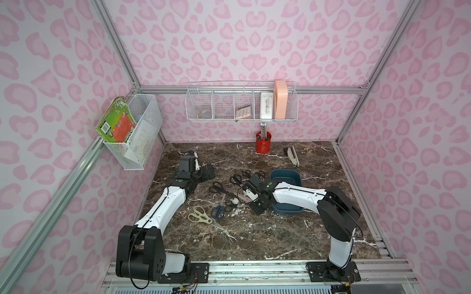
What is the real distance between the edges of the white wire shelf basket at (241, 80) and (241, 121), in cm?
23.4
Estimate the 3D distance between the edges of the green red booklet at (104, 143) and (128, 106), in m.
0.19
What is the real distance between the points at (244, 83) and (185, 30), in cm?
35.1
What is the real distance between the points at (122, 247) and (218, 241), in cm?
47.9
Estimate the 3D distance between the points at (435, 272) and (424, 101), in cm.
63.4
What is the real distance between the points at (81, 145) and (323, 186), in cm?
109.8
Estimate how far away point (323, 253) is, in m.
0.80
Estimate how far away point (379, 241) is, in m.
0.85
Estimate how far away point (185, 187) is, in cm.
60.4
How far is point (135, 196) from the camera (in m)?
0.97
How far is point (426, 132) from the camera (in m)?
0.69
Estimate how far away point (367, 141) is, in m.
1.01
